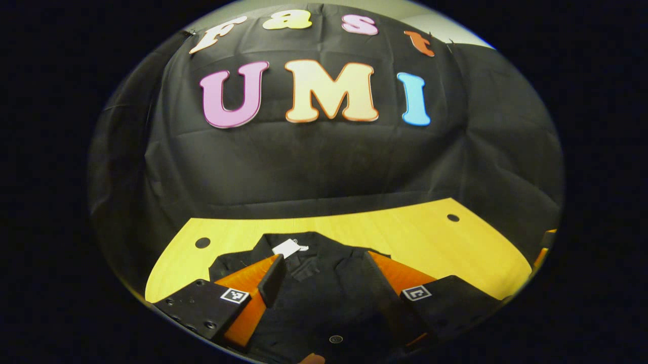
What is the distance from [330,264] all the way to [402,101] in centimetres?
67.1

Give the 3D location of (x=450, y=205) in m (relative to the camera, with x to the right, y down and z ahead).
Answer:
(0.536, 0.101, 0.516)

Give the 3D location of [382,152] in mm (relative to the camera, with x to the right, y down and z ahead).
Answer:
(232, -138, 589)

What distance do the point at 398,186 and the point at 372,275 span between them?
641 mm

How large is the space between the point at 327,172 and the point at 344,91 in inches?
13.82

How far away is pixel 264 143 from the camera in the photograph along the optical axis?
52.6 centimetres

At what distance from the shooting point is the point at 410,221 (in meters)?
0.44

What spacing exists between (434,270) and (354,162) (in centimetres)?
48.9

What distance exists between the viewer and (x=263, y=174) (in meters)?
0.57

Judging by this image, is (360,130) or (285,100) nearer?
(285,100)

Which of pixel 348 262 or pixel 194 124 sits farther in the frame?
pixel 194 124

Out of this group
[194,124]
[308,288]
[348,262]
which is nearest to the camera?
[308,288]

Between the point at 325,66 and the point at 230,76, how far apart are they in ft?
1.19

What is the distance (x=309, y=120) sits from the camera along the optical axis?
511 mm

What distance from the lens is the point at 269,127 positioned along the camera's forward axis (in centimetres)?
50.6

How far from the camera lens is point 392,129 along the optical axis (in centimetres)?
55.0

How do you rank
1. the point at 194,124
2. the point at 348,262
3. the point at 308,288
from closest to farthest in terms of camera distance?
1. the point at 308,288
2. the point at 348,262
3. the point at 194,124

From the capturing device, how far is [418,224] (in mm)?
424

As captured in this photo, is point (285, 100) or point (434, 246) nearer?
point (434, 246)

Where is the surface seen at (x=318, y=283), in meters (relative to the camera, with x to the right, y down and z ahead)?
(-0.010, 0.212, 0.246)

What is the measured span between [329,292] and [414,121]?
2.300ft

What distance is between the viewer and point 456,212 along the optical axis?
0.46 m

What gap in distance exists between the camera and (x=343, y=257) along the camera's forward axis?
31.1cm
